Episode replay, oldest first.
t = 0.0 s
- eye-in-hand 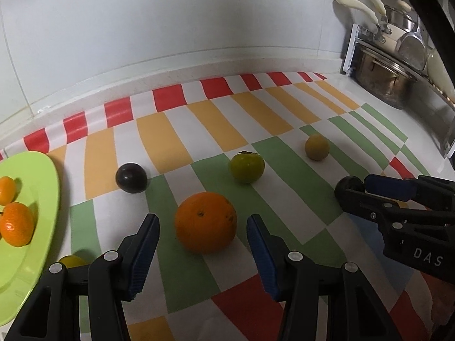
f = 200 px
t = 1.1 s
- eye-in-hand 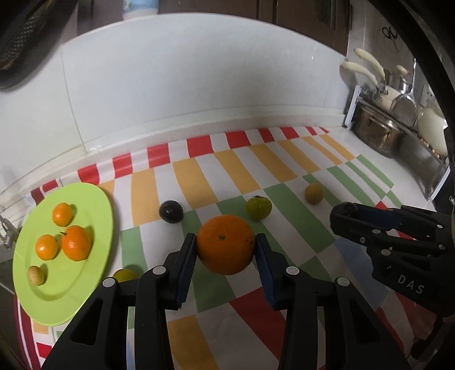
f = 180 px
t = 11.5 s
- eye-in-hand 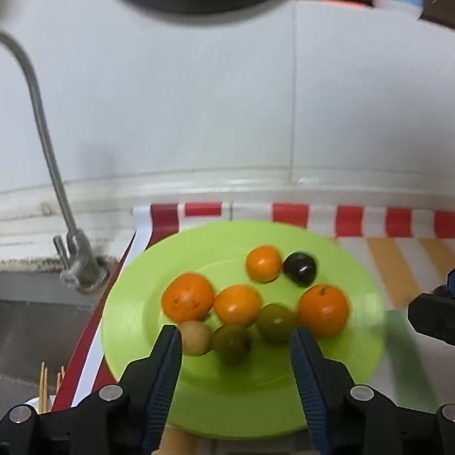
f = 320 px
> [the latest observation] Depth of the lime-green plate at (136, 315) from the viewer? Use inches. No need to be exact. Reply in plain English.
The range from the camera to the lime-green plate at (136, 315) is 9 inches.
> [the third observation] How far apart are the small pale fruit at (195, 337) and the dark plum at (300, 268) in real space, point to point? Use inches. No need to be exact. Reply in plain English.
The small pale fruit at (195, 337) and the dark plum at (300, 268) sit about 4 inches from each other.
